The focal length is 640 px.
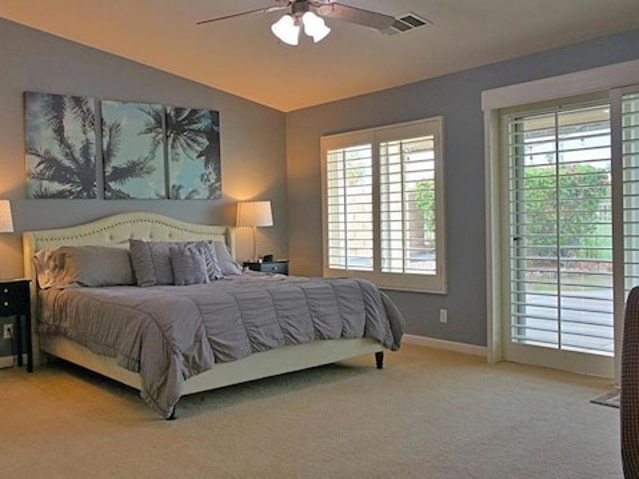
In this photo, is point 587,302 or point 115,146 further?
point 115,146

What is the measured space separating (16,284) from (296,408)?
2602mm

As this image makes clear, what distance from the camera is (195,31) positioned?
212 inches

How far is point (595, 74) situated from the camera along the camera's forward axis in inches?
187

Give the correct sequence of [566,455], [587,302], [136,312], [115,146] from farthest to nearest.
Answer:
1. [115,146]
2. [587,302]
3. [136,312]
4. [566,455]

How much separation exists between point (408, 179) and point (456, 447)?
124 inches

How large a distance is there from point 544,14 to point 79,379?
430 centimetres

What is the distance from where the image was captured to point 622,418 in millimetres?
2076

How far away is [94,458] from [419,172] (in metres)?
3.88

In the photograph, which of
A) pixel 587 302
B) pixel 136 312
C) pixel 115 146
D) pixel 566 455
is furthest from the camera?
pixel 115 146

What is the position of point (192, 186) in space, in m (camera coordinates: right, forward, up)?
(-1.31, 6.61, 0.55)

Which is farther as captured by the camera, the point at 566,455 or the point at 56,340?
the point at 56,340

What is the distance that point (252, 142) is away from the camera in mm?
7162

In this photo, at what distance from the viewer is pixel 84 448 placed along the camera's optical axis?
336cm

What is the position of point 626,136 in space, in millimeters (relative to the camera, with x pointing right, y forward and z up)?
(2092, 4553, 702)

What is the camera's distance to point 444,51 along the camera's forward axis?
5.30 meters

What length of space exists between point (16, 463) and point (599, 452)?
2.93 metres

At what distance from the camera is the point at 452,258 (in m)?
5.80

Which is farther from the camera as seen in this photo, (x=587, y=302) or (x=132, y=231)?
(x=132, y=231)

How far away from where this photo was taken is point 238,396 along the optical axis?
4375mm

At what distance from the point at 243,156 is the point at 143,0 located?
97.2 inches

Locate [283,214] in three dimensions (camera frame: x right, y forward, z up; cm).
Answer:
(-42, 748, 29)

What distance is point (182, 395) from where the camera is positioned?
3.94m
